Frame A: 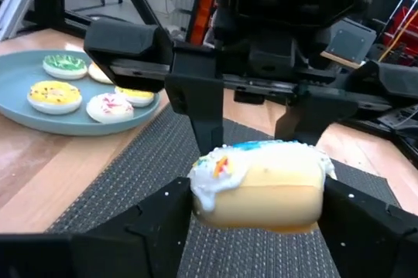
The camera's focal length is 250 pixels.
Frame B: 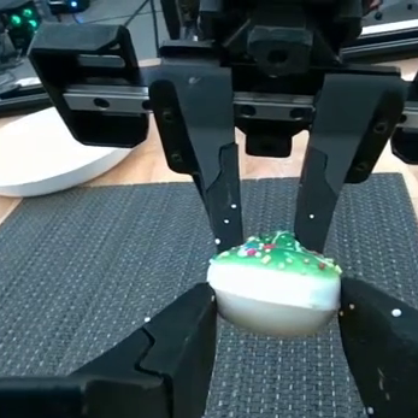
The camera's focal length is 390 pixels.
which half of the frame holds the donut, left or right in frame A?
left
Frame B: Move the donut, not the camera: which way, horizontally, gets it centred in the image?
left
